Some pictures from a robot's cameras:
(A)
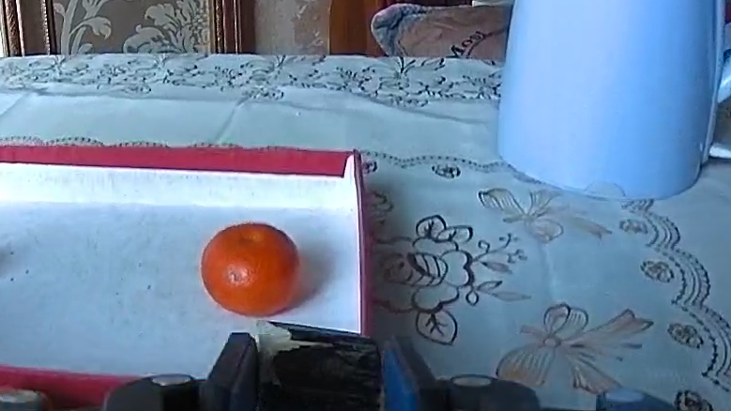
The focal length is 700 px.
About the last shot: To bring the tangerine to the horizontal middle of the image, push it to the right.
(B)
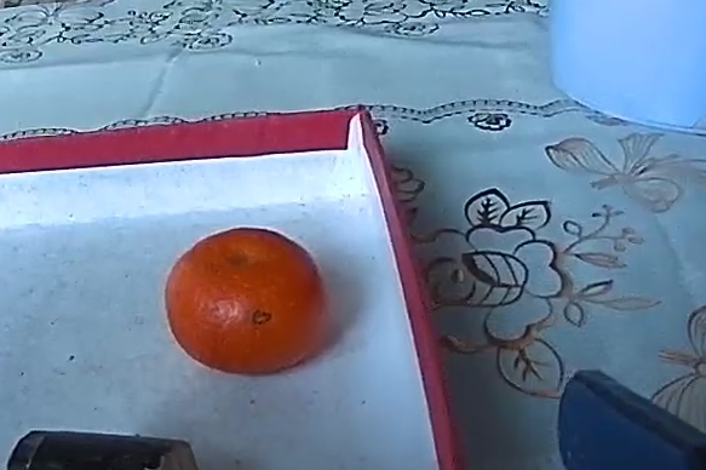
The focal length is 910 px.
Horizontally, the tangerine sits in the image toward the left.
